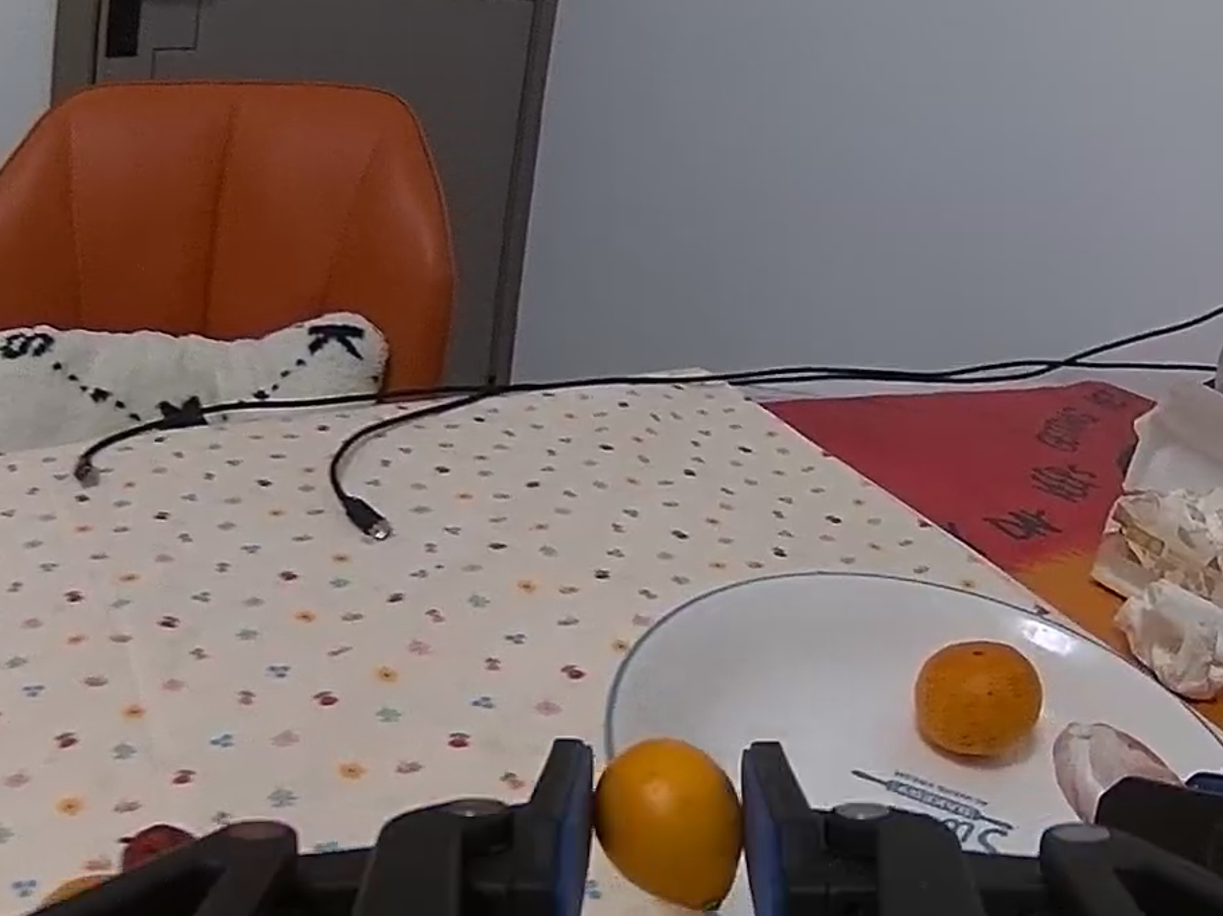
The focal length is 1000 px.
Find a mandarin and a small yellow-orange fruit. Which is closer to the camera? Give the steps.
Mandarin: at (978, 697), depth: about 31.5 cm
Small yellow-orange fruit: at (668, 822), depth: about 13.4 cm
Compare the depths: 13.4 < 31.5
Closer to the camera: small yellow-orange fruit
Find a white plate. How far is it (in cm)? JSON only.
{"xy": [763, 667], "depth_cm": 33.6}
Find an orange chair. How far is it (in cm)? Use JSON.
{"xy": [197, 237], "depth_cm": 82.1}
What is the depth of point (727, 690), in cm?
32.2
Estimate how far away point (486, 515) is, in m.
0.45
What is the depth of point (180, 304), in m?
0.83
